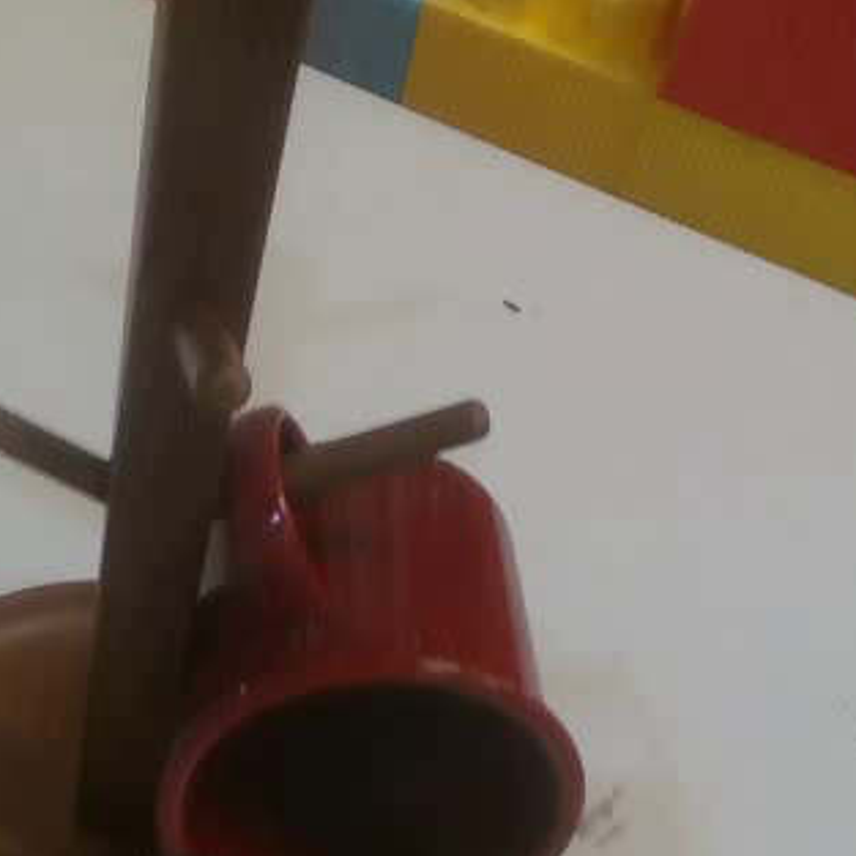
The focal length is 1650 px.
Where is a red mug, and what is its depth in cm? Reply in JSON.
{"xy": [373, 772], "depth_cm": 45.2}
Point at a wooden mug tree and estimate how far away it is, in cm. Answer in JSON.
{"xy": [6, 750], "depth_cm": 46.1}
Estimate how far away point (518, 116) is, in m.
0.988
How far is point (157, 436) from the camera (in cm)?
33.7
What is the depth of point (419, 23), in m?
0.978
